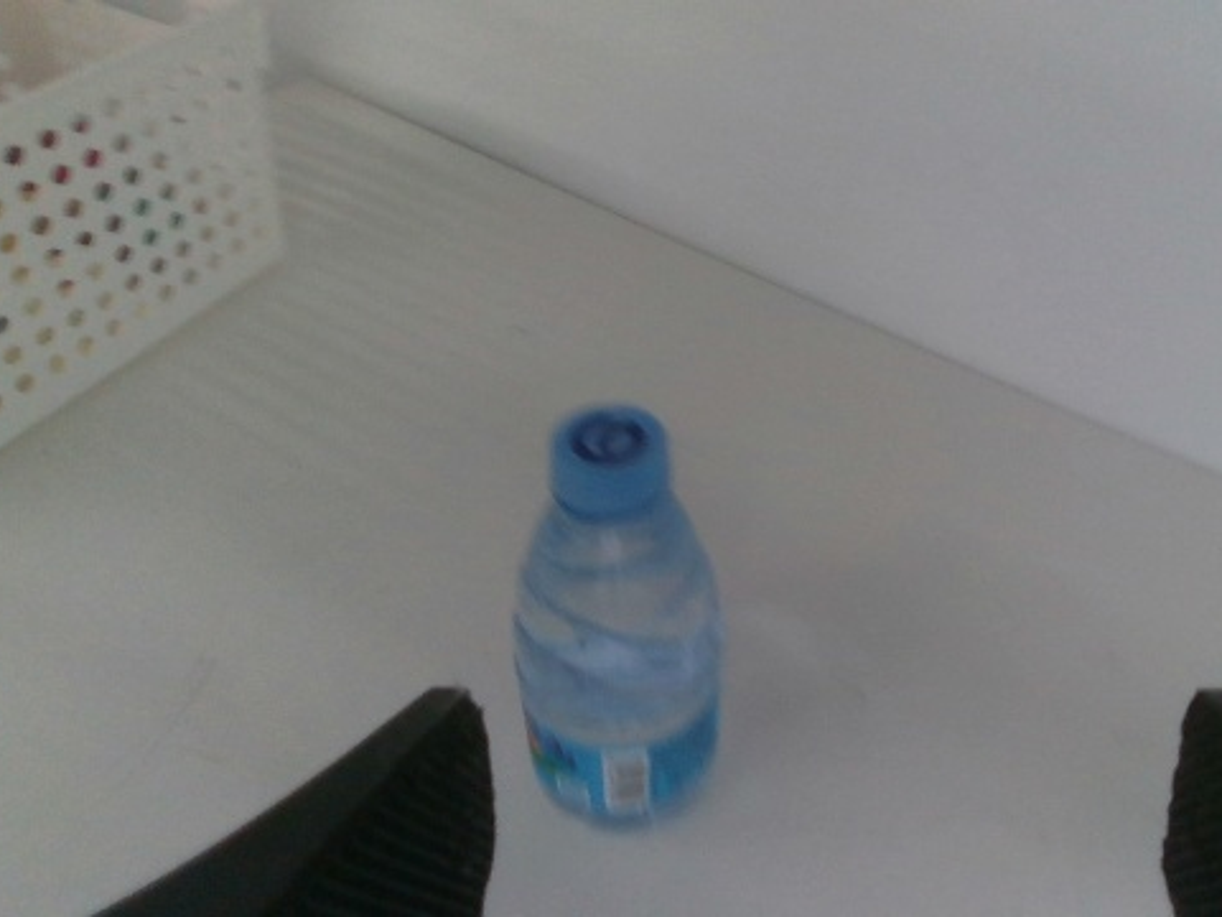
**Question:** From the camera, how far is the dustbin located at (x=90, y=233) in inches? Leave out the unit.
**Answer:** 19.5

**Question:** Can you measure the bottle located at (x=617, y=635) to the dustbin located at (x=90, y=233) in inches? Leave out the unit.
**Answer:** 13.3

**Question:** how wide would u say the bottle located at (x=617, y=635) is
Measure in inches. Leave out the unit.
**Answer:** 2.4

